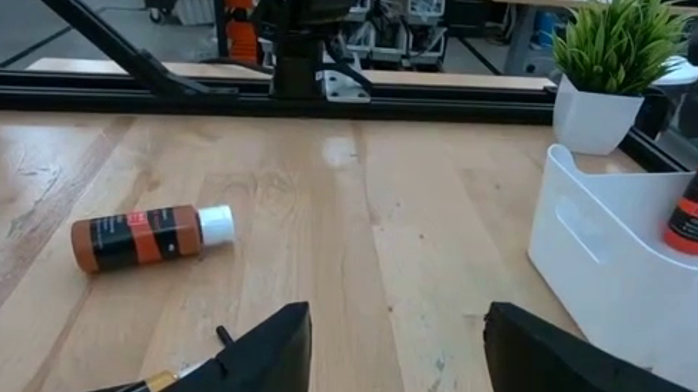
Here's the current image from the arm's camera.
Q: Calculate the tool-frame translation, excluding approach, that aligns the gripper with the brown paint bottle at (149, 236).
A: Left: 13.9 centimeters, down: 4.7 centimeters.
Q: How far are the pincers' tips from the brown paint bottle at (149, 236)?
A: Approximately 23.2 centimeters.
